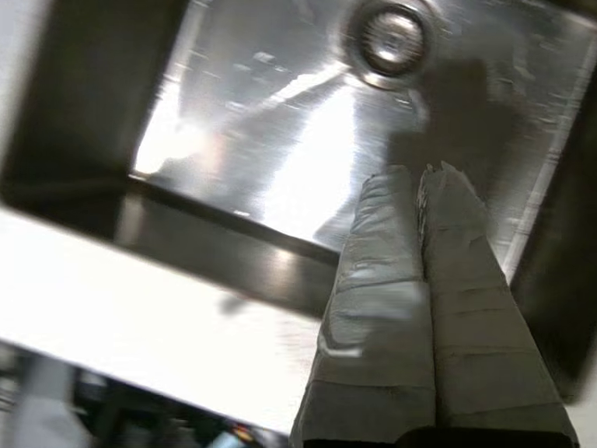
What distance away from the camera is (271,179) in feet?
2.035

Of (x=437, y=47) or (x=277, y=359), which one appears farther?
(x=437, y=47)

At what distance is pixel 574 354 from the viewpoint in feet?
1.363

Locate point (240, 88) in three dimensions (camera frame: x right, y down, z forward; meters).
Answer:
(-0.068, -0.164, 0.618)

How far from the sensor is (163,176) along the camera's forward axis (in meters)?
0.631

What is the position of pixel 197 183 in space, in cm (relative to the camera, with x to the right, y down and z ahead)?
(-12.1, -4.9, 62.9)

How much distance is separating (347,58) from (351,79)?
0.025 m

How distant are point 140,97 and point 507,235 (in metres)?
0.456

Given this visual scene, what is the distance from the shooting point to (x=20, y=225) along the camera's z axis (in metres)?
0.421

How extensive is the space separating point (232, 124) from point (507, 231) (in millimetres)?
360

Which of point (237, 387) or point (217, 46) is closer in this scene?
point (237, 387)

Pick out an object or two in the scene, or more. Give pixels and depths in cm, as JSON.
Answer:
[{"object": "sink", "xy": [332, 113], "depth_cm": 60.8}]

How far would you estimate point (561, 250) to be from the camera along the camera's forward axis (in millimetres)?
516

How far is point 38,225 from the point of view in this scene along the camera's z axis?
419 millimetres

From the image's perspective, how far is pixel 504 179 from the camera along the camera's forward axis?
58.3cm

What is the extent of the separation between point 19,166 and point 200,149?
231mm

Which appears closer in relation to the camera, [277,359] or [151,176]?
[277,359]

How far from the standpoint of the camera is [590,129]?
54.1 centimetres
